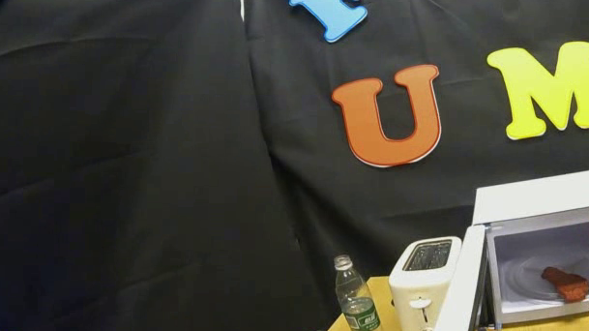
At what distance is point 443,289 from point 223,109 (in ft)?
2.464

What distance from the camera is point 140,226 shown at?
673 mm

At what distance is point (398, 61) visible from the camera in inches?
30.40

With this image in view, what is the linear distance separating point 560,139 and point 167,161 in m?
1.002

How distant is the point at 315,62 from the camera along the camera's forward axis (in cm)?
88.4

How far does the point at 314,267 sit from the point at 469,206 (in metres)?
0.516

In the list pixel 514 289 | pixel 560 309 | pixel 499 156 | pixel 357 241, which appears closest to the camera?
pixel 560 309

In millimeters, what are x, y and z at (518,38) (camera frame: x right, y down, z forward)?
(554, -426, 613)

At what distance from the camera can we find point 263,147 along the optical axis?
0.920m

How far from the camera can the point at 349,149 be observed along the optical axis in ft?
2.747

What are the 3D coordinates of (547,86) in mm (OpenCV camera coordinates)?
(622, -265, 581)

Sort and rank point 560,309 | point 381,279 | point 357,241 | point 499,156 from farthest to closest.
point 357,241 > point 381,279 > point 499,156 > point 560,309

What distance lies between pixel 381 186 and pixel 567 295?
558 mm

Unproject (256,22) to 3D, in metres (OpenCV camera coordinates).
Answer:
(-0.171, -0.546, 0.965)

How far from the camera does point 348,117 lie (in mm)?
835

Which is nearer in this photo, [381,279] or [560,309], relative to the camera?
[560,309]

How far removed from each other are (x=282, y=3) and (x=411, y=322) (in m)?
1.087

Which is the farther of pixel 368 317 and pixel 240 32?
pixel 240 32

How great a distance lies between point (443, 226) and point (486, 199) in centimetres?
27.9

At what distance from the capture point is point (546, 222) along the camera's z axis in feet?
1.022

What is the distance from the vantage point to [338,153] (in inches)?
33.46

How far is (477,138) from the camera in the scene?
0.681 m

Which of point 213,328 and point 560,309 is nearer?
point 560,309
